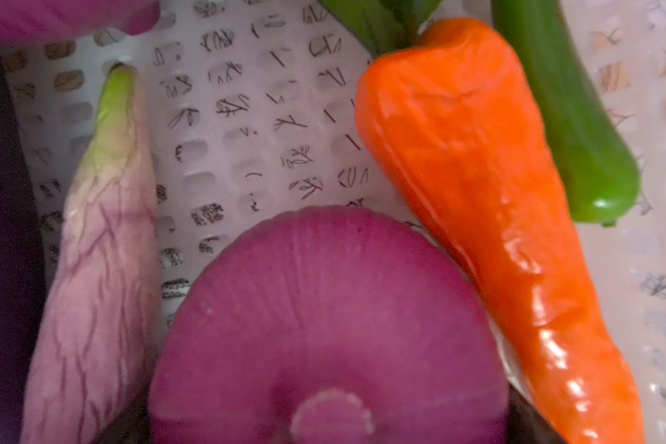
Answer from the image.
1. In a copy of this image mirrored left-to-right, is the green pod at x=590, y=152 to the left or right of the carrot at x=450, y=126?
Left
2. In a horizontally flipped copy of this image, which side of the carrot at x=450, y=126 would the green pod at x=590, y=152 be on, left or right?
Left
